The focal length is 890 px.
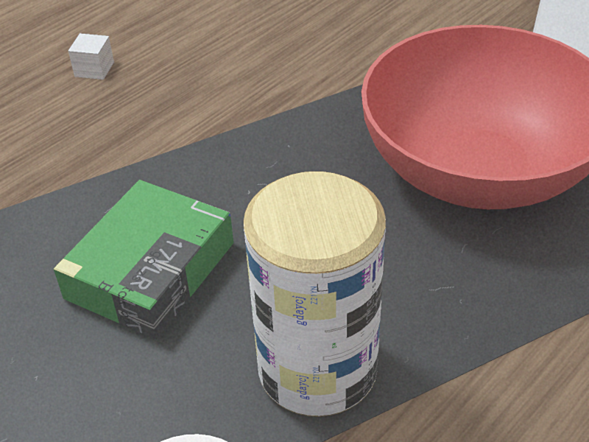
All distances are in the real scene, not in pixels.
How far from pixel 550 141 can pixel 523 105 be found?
37 mm

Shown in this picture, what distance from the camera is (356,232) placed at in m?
0.404

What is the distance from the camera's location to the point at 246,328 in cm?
52.2

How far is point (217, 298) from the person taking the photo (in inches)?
21.20

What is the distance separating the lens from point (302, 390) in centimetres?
45.8

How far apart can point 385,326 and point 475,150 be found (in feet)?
0.548

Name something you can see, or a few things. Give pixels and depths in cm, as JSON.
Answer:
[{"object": "box", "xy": [145, 258], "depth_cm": 52.5}, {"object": "block", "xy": [91, 56], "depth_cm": 68.9}]

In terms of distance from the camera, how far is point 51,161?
635 mm

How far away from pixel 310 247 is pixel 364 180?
219mm

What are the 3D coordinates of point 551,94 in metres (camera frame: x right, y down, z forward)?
(0.180, -0.089, 0.628)

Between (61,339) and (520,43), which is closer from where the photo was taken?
(61,339)

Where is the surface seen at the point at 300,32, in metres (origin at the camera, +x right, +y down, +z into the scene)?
(0.005, -0.157, 0.742)

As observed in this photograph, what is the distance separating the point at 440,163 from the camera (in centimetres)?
61.3

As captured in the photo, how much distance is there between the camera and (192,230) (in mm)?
540

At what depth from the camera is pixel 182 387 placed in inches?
19.45

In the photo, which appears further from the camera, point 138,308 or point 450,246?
point 450,246

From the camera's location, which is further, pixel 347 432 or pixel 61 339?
pixel 61 339

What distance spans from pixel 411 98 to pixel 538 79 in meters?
0.091
